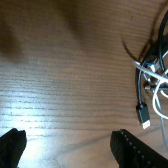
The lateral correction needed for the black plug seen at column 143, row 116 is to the right.
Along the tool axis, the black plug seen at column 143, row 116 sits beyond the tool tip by 99 millimeters.
